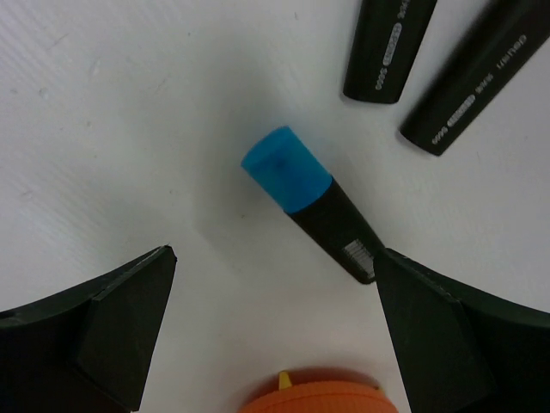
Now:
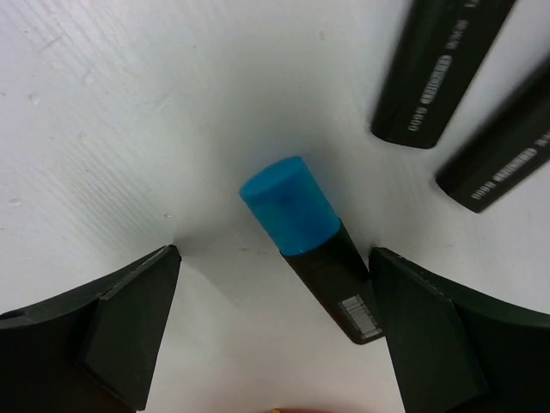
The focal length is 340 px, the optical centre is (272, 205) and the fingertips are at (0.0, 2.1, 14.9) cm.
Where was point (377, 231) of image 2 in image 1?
[356, 184]
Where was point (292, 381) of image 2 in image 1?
[297, 341]
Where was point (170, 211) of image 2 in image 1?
[175, 187]
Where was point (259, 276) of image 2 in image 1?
[260, 239]
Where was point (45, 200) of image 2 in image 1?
[55, 190]
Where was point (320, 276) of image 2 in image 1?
[323, 225]
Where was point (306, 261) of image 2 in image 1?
[307, 215]
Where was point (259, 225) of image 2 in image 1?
[262, 190]
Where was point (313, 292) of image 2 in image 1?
[317, 241]
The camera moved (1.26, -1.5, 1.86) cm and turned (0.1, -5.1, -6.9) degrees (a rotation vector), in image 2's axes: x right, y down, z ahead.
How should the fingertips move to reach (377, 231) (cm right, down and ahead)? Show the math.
Match in image 1: (356, 184)
Lens distortion: small
Corrected for the turn = (356, 184) rotated by (-0.1, 5.1, 6.9) degrees = (391, 196)
Parallax in y = 196 − 231 = -35 px
Pixels from centre = 196 − 205 = -9 px
Depth = (focal length × move down − pixels from centre × move ahead) ÷ parallax = (340 × (-1.5) − (-9) × 1.86) ÷ (-35) = (-510 − (-16.74)) ÷ (-35) = -493.26 ÷ (-35) = 14.1 cm
Right of the camera = (x − centre x) × depth ÷ focal length = (377 − 272) × 14.1 ÷ 340 = 4.4 cm
Down from the camera = (y − centre y) × depth ÷ focal length = (231 − 205) × 14.1 ÷ 340 = 1.1 cm
Offset = (right, down, depth) − fingertips = (4.4, 1.1, 14.1) − (0.0, 2.1, 14.9) = (4.4, -1.0, -0.8) cm
Would the fingertips close on that exact spot? maybe
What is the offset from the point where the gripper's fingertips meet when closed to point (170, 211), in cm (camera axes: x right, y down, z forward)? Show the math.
Match in image 1: (175, 187)
Lens distortion: small
Corrected for the turn = (175, 187) rotated by (-0.1, 5.1, 6.9) degrees = (210, 178)
Parallax in x = 210 − 170 = 40 px
Pixels from centre = 210 − 272 = -62 px
Depth = (focal length × move right − pixels from centre × move ahead) ÷ parallax = (340 × 1.26 − (-62) × 1.86) ÷ 40 = (428.4 − (-115.32)) ÷ 40 = 543.72 ÷ 40 = 13.6 cm
Right of the camera = (x − centre x) × depth ÷ focal length = (170 − 272) × 13.6 ÷ 340 = -4.1 cm
Down from the camera = (y − centre y) × depth ÷ focal length = (211 − 205) × 13.6 ÷ 340 = 0.2 cm
Offset = (right, down, depth) − fingertips = (-4.1, 0.2, 13.6) − (0.0, 2.1, 14.9) = (-4.1, -1.9, -1.3) cm
Would the fingertips close on that exact spot? no
